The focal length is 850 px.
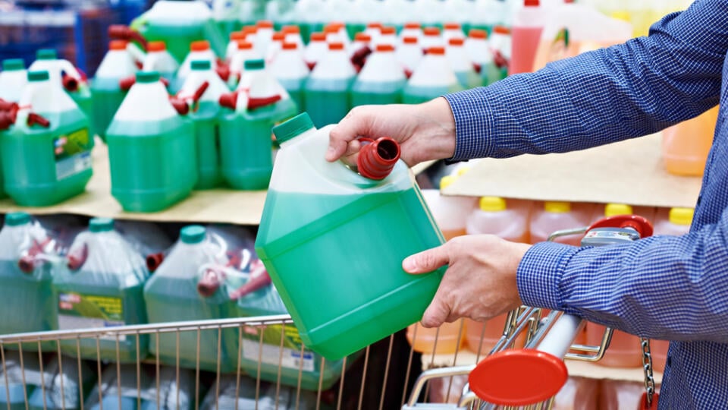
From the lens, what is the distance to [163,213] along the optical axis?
7.94 ft

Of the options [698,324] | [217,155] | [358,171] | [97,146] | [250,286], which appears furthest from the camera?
[97,146]

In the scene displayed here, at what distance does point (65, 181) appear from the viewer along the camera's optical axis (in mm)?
2523

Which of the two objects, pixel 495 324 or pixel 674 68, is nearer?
pixel 674 68

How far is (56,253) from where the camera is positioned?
95.5 inches

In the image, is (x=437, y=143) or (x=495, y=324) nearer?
(x=437, y=143)

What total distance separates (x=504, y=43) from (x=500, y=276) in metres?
2.59

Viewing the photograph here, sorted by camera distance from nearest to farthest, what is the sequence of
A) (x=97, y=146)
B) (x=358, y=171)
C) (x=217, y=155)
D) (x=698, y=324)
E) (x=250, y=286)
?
(x=698, y=324) < (x=358, y=171) < (x=250, y=286) < (x=217, y=155) < (x=97, y=146)

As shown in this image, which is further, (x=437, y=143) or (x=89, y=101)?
(x=89, y=101)

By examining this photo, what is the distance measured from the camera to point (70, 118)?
2.55m

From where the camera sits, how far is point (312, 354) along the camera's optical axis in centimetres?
218

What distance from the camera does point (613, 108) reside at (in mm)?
1440

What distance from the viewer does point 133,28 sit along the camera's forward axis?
4027mm

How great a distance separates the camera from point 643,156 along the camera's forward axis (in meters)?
2.43

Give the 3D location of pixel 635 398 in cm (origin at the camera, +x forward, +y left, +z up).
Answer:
(210, -67, -48)

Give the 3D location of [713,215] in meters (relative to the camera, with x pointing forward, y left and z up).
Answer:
(1.20, -0.49, -0.01)

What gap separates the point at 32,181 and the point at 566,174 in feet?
4.96

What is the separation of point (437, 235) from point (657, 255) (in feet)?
1.20

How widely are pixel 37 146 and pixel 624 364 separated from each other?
1.72 m

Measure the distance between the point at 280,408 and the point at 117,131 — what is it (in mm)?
889

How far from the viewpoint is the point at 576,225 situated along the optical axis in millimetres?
2104

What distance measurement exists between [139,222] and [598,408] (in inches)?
55.4

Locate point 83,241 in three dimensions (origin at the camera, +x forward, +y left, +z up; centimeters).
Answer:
(237, 78, -10)
